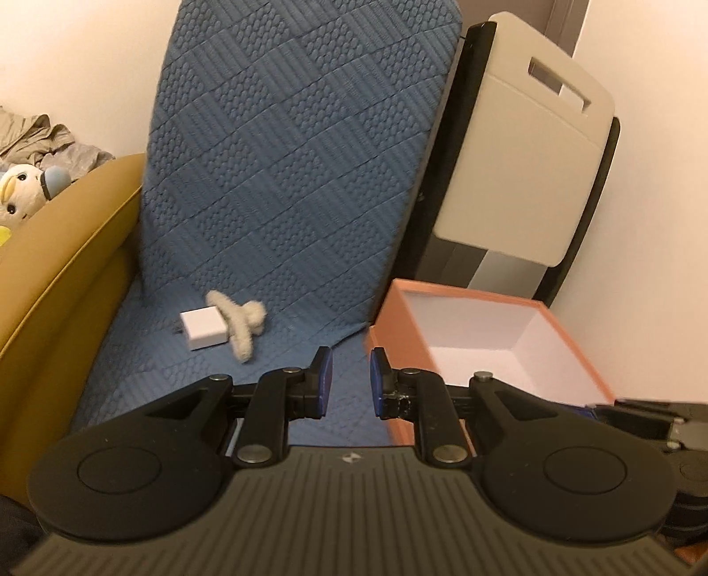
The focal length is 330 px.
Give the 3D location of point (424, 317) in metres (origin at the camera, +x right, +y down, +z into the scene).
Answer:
(0.102, 0.058, 0.479)

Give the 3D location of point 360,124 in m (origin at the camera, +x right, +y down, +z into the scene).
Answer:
(0.007, -0.187, 0.371)

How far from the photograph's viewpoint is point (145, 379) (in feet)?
1.016

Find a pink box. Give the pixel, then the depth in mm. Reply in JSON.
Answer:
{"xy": [571, 372], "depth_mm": 429}

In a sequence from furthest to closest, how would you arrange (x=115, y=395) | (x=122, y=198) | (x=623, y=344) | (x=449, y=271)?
1. (x=449, y=271)
2. (x=623, y=344)
3. (x=122, y=198)
4. (x=115, y=395)

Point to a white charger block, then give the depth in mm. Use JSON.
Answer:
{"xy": [202, 330], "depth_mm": 375}

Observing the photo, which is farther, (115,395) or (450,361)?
(450,361)

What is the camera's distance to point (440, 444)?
6.3 centimetres

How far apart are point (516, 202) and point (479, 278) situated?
584 millimetres

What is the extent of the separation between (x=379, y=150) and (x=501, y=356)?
16.43 inches

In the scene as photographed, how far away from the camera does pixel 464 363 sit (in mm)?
511

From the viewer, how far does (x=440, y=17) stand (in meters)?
0.308

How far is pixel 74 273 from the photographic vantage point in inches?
8.93

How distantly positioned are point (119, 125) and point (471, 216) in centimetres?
82.1

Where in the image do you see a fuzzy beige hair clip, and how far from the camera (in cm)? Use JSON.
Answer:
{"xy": [241, 325], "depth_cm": 39.4}

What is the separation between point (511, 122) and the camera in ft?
1.215

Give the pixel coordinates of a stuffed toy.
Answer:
(19, 186)

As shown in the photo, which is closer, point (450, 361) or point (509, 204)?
point (509, 204)

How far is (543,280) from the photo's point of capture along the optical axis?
0.556 metres

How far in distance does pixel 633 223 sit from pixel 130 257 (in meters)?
0.883

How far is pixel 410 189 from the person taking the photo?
0.414m

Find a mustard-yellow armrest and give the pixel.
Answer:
[66,275]

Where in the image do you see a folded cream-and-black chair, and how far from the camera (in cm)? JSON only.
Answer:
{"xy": [522, 146], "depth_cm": 39.2}
